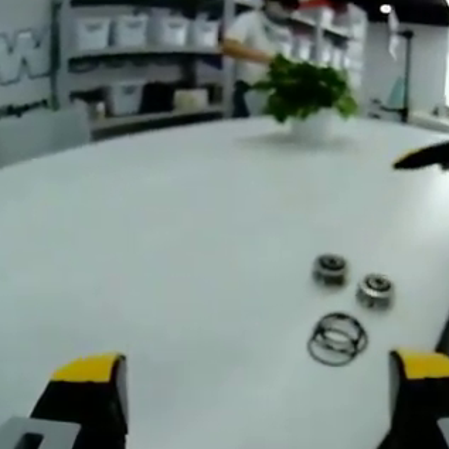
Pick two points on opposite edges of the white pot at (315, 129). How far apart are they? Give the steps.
Actual span ≈ 14.6 cm
Edge pixels: (291, 136), (332, 122)
Apparent span = √((332 - 291)² + (136 - 122)²) = 43 px
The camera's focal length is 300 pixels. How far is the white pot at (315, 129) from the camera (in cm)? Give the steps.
Distance = focal length × actual span / apparent span = 300 × 14.6 / 43 = 101.9 cm
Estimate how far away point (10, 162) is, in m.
0.92
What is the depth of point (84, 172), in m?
0.70
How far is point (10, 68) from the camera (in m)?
1.62
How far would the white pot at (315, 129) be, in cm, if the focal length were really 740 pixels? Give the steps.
Distance = focal length × actual span / apparent span = 740 × 14.6 / 43 = 251.3 cm
